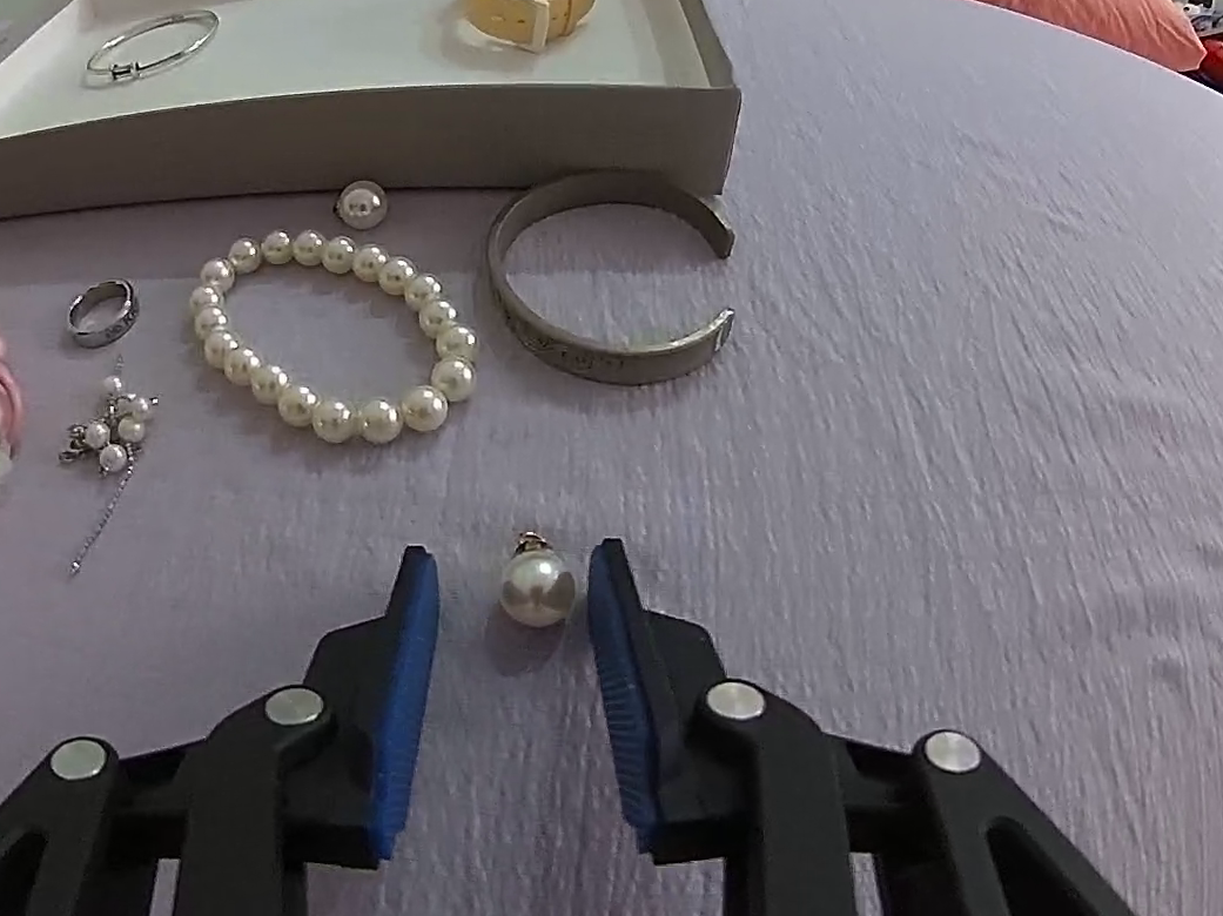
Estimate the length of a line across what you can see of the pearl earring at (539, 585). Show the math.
Actual span ≈ 1.4 cm
Opposite edges: (522, 625), (555, 550)
Span in pixels = √((555 - 522)² + (625 - 550)²) = 82 px
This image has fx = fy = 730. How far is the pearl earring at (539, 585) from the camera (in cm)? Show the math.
Distance from the camera = focal length · actual span / span in pixels = 730 · 1.4 / 82 = 12.5 cm
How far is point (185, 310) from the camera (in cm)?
17.7
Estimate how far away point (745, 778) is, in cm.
6.6
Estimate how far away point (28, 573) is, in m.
0.129
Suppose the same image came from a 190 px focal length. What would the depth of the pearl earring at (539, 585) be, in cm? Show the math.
Distance from the camera = focal length · actual span / span in pixels = 190 · 1.4 / 82 = 3.2 cm
